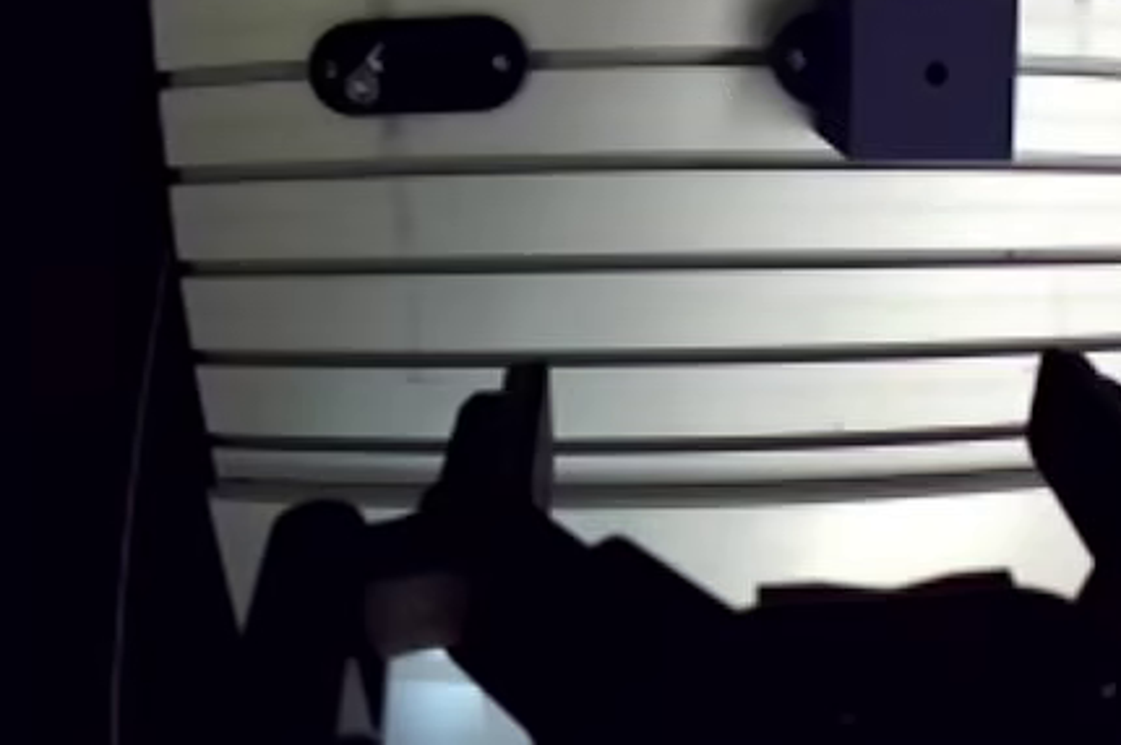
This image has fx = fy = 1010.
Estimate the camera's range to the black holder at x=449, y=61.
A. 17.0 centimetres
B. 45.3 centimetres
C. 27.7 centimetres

B

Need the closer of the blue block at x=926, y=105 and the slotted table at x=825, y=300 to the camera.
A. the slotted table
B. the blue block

B

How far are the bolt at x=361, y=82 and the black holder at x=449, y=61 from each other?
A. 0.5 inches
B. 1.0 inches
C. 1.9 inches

C

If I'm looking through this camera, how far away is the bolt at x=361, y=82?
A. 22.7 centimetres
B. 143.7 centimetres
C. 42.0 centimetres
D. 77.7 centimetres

C

